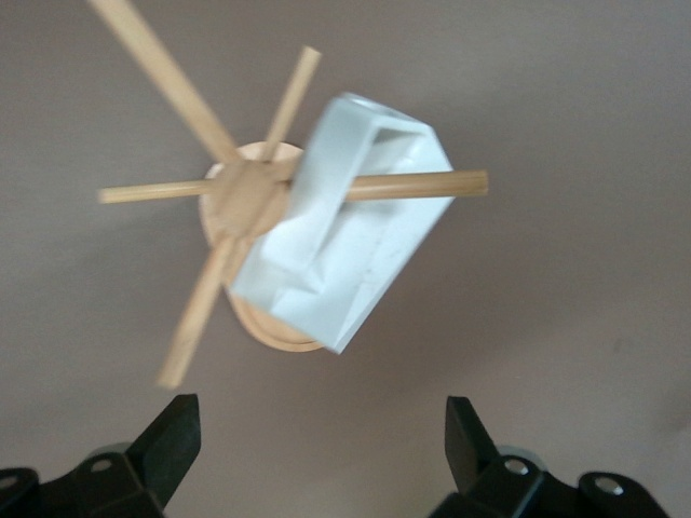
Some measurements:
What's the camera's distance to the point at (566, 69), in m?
0.450 m or so.
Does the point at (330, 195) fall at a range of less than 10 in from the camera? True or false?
true
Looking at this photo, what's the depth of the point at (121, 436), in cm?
Its depth is about 44.2 cm.
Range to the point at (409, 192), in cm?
Its depth is about 15.9 cm.
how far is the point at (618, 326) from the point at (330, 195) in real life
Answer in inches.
Somewhere around 21.0 in.
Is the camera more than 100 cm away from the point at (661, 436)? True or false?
false
